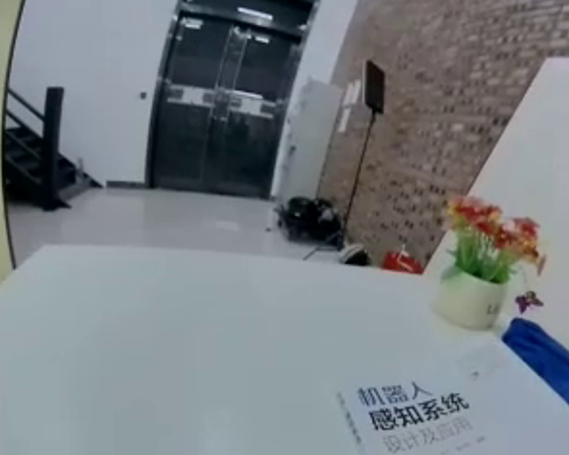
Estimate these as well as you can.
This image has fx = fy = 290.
Camera-to-book at 417,413 range?
0.19 meters
Farther one, the surface at 189,164 or the surface at 352,309?
the surface at 189,164
Is the separation between the surface at 429,336 and the camera under 0.5 meters?
yes
Determine whether the surface at 406,108 is positioned farther from the camera than the surface at 488,401.
yes
Depth of the surface at 338,216 from the viewer?
3.35 meters
Can you tell how far the surface at 369,197 is from the camera?
2.74 meters
Any idea how far the book at 417,413 is from the surface at 352,309?
0.19 meters
I need the actual distance from the surface at 369,197 to the surface at 488,401, not the on-screen one.
2.65 meters
